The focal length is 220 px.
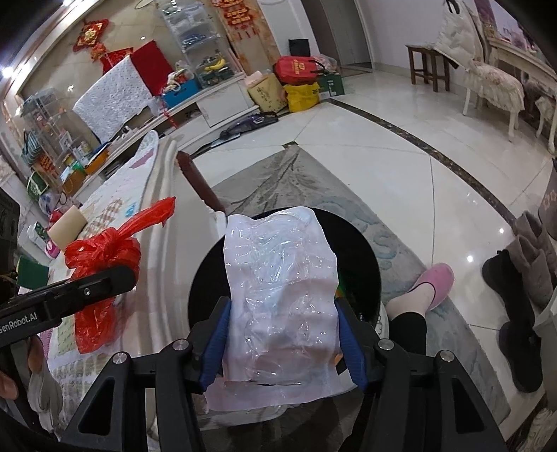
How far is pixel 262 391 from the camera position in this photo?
85 mm

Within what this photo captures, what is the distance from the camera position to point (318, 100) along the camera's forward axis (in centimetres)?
168.1

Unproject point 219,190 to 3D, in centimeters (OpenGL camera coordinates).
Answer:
(-32.9, 20.5, -118.3)

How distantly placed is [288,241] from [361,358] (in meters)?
0.074

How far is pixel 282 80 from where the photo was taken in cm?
148.5

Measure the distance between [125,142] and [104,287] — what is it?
1.953m

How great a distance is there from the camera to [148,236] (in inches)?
9.10

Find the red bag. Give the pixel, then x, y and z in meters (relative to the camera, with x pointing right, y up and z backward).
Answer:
[103, 258], at (-0.120, -0.018, -0.113)

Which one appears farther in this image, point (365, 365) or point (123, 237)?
point (123, 237)

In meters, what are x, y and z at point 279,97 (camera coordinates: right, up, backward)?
(0.007, 1.109, -1.636)

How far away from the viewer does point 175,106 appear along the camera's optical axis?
1.426m

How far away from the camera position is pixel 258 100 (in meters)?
1.615

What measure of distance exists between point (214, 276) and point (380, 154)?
1023 mm

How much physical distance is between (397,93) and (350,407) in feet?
7.400

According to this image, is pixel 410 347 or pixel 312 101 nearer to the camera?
pixel 410 347

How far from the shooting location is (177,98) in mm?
1392

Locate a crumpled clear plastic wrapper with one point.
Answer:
(280, 297)

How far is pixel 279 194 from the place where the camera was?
98.0cm

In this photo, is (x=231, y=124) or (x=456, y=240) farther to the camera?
(x=231, y=124)
